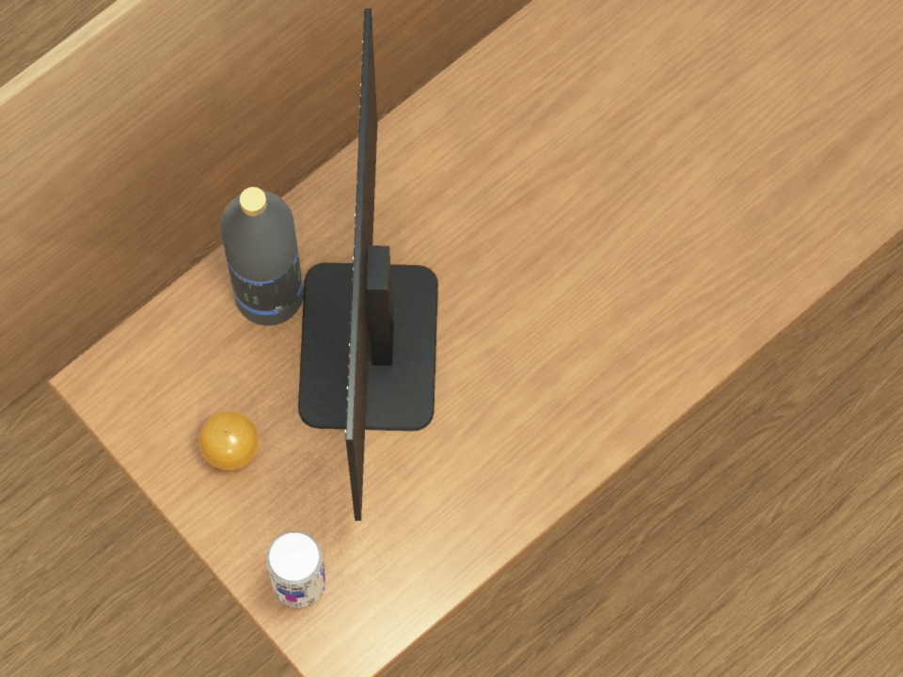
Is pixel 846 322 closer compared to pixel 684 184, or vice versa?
pixel 684 184

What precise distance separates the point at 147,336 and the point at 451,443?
16.17 inches

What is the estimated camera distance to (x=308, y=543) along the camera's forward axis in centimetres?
318.8

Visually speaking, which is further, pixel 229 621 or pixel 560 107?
pixel 229 621

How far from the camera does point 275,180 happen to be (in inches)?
167.36

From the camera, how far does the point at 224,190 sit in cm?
413.3

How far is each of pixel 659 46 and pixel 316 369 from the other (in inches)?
25.01

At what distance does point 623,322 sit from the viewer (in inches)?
134.34

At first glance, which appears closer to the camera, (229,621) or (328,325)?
(328,325)

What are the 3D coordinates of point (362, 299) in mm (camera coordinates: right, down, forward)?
(-101, -44, 3062)

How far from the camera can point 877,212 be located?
346.4cm

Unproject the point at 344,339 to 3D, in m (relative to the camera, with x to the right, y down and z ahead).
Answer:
(-0.135, 0.002, 3.393)

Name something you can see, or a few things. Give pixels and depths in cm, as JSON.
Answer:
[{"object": "bottle", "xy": [262, 257], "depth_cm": 319.0}, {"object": "can", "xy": [296, 569], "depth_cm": 317.7}]

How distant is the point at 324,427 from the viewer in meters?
3.356

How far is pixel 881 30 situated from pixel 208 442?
1.049 m

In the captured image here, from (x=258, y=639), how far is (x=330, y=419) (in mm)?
790

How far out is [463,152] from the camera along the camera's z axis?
137.44 inches

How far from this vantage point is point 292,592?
126.47 inches
